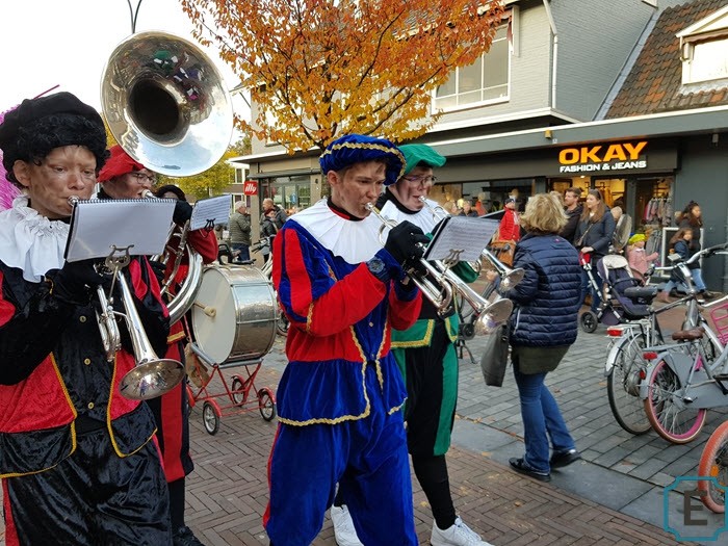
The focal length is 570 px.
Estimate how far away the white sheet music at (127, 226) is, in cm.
155.7
